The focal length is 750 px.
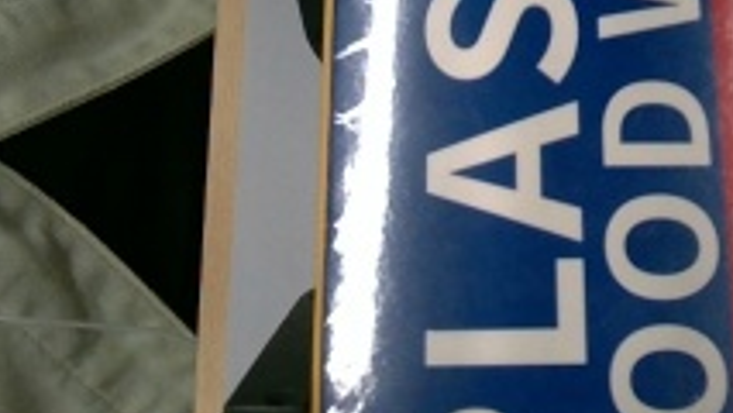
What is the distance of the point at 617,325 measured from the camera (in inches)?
2.56

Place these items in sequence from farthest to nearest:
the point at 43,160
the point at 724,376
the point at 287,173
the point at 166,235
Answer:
the point at 166,235, the point at 43,160, the point at 287,173, the point at 724,376

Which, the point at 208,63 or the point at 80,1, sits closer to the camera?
the point at 80,1

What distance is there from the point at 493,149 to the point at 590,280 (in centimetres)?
1.6

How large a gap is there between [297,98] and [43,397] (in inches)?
5.44

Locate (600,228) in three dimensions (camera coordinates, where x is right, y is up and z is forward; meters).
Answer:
(0.022, -0.002, 0.068)

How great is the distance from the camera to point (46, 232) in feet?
0.92

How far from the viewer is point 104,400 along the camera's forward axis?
29.0 cm

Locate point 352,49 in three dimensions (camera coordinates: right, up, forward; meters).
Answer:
(-0.001, 0.015, 0.077)

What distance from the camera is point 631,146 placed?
0.07 meters

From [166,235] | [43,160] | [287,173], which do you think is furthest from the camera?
[166,235]

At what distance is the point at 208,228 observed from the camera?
0.28 meters

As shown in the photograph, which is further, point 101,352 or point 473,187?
point 101,352

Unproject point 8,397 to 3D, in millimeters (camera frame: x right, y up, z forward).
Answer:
(-120, -66, 275)

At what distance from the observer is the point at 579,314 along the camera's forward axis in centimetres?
6.6

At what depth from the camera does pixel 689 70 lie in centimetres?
7.0

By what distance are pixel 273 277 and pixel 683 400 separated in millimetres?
205

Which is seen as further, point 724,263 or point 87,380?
point 87,380

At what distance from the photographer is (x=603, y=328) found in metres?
0.07

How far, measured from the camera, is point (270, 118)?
26.6cm

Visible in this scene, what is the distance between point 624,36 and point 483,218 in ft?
0.07

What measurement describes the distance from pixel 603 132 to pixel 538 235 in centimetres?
1.2

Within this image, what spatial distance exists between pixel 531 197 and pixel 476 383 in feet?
0.06
